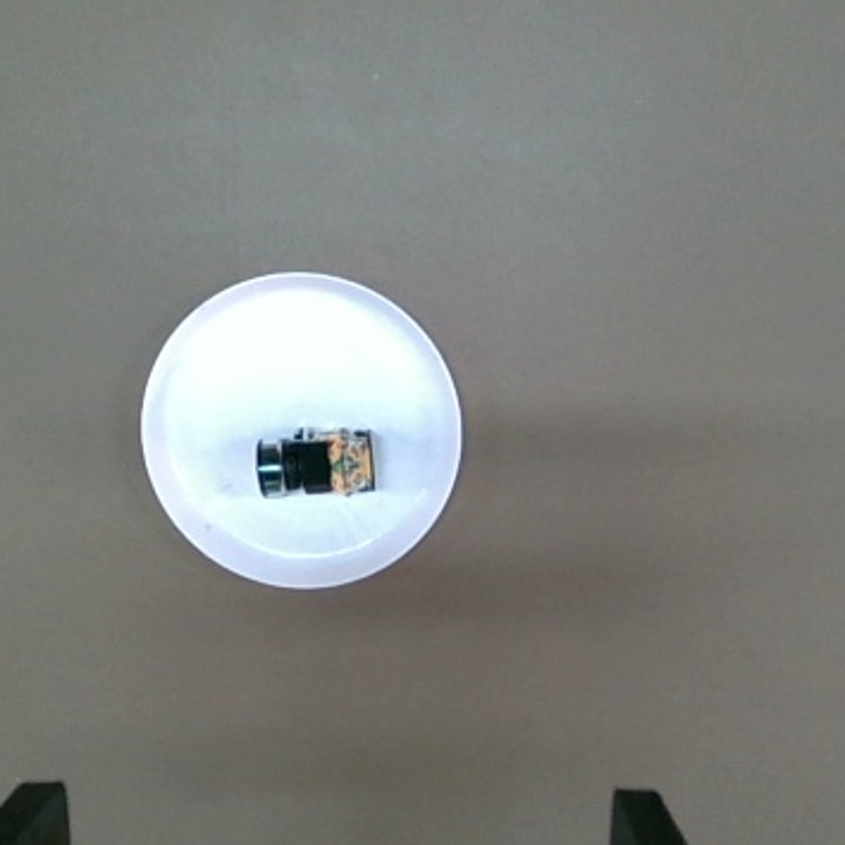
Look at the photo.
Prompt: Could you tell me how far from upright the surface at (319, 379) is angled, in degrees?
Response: 89

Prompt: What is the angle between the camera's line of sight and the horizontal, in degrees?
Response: 82

